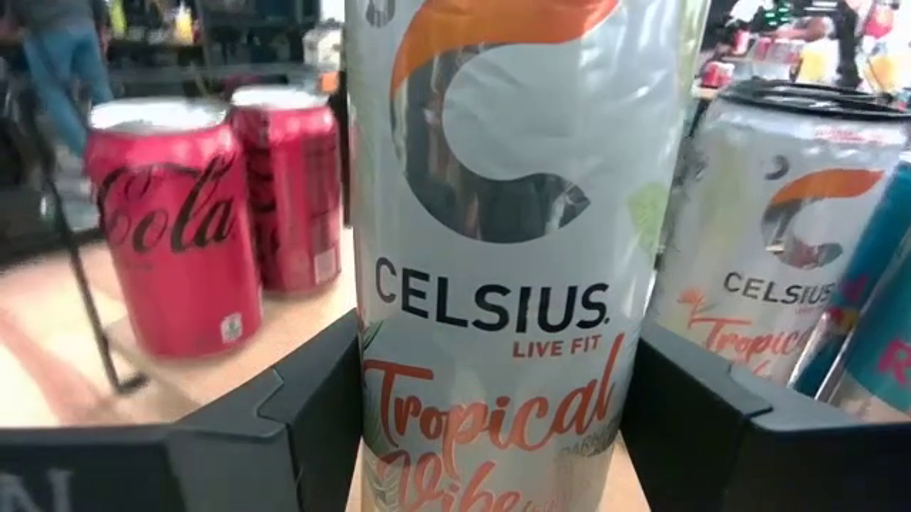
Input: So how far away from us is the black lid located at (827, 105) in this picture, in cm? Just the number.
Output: 13.8
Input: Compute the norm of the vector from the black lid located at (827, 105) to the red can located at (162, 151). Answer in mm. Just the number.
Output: 247
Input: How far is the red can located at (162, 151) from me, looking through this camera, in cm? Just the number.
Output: 19.9
